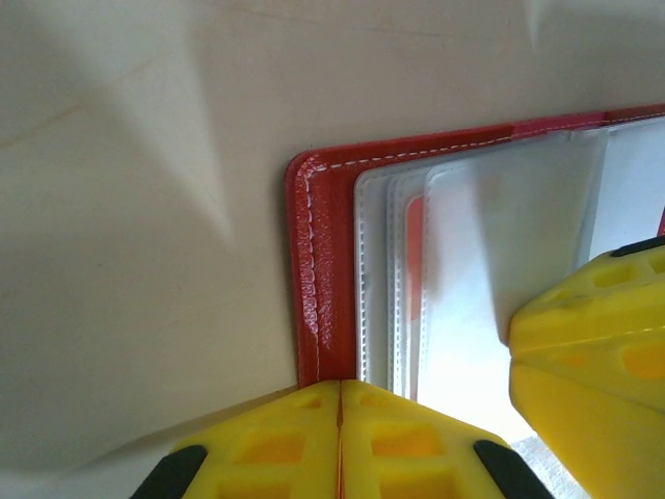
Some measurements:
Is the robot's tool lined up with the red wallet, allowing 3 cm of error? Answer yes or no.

no

